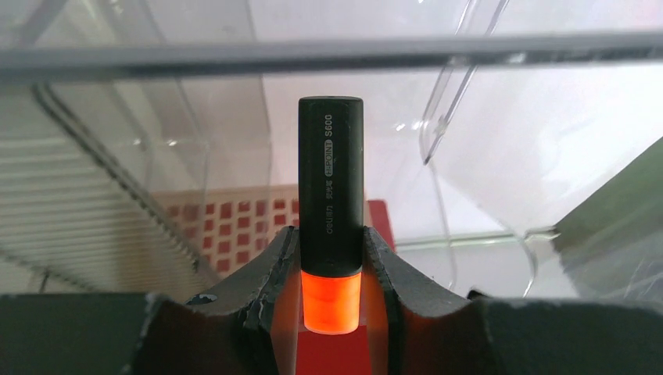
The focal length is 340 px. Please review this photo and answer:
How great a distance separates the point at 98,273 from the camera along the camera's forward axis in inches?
4.93

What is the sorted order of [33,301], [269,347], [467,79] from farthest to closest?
1. [467,79]
2. [269,347]
3. [33,301]

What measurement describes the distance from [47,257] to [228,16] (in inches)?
6.92

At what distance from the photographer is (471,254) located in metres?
0.938

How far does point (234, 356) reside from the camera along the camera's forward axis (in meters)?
0.053

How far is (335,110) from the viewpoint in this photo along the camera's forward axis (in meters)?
0.118

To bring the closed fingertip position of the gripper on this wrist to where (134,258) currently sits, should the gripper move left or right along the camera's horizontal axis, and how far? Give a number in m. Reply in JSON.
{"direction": "left", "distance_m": 0.068}

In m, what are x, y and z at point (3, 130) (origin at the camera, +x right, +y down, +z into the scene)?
(-0.060, -0.011, 0.060)

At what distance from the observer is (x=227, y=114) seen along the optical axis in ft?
0.948

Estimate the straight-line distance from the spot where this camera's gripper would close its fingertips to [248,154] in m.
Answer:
0.211

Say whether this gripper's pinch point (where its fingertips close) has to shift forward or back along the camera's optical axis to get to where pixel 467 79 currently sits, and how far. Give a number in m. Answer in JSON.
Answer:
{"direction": "forward", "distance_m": 0.105}

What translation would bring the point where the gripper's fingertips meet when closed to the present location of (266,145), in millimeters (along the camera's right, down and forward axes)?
(-66, -63, 181)

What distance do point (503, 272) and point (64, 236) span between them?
100.4 centimetres

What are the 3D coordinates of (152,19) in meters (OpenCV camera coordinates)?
(-0.115, -0.108, 0.211)

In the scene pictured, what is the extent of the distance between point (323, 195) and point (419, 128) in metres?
0.238

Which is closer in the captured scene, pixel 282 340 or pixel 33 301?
pixel 33 301

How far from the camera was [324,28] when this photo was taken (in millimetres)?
240

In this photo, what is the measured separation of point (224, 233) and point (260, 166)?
8.6 centimetres

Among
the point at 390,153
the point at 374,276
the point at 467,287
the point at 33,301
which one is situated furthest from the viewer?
the point at 467,287

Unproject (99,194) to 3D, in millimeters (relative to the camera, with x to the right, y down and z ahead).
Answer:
(-57, 1, 81)

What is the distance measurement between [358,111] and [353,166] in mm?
20

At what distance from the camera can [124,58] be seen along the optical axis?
0.047 meters

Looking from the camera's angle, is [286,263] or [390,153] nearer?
[286,263]

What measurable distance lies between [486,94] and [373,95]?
9.5 cm

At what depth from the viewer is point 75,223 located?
0.093 meters

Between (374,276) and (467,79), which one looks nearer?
(374,276)

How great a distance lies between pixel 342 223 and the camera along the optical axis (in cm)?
12.7
